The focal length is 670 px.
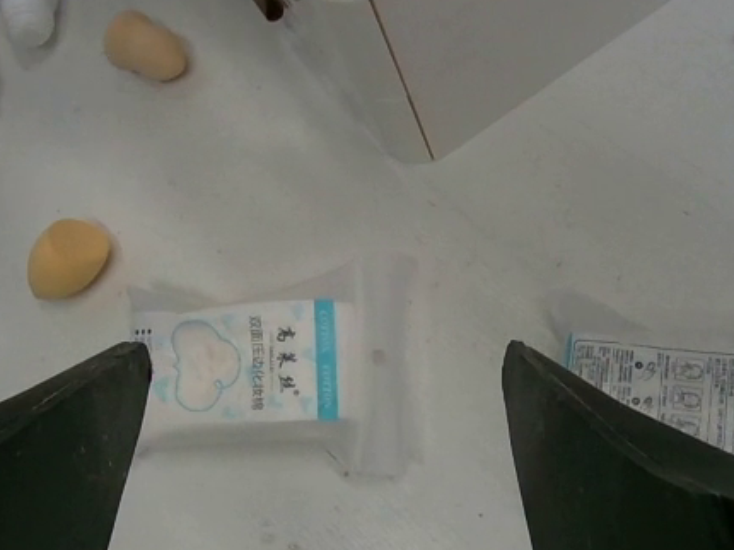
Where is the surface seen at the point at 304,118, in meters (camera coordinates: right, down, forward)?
(-0.039, -0.098, 0.419)

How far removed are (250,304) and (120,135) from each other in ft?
0.62

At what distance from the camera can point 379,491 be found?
349 millimetres

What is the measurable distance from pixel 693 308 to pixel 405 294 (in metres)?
0.14

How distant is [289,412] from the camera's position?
0.33m

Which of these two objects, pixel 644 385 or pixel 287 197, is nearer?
pixel 644 385

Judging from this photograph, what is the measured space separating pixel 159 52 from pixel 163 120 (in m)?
0.04

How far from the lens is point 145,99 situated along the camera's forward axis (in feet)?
1.49

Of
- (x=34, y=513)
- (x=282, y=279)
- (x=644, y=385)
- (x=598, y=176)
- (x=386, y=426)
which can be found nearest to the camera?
(x=34, y=513)

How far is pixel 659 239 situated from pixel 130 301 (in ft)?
0.96

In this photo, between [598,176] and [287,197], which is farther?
[287,197]

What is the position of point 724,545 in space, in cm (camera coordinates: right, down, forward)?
(3.4, 2.5, 6.3)

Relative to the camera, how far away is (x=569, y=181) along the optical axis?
0.37 meters

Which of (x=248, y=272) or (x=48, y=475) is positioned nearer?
(x=48, y=475)

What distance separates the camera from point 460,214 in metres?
0.38

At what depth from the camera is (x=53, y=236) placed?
1.316 feet

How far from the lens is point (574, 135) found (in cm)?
37.3

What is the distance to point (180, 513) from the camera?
37.3 cm

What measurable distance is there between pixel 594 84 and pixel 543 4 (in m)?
0.08

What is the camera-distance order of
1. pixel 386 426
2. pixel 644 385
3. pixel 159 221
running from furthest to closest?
pixel 159 221 > pixel 386 426 > pixel 644 385

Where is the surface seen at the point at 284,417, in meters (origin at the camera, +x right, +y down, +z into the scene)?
(-0.041, 0.071, 0.332)

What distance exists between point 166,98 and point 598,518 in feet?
1.39

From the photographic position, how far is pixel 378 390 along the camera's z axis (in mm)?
333
